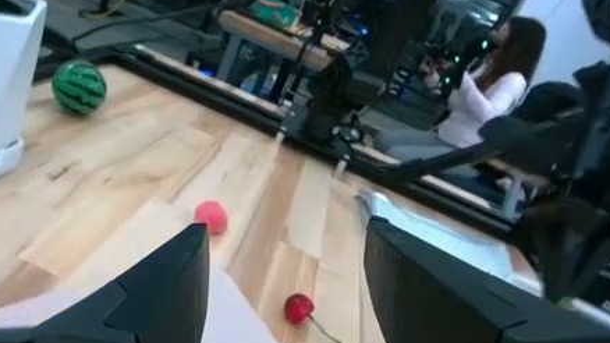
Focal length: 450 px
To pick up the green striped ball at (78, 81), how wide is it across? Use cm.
Approx. 5.9 centimeters
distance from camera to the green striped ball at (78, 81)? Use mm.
Approx. 514 millimeters
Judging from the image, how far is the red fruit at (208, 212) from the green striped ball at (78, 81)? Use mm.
Approx. 227 millimeters
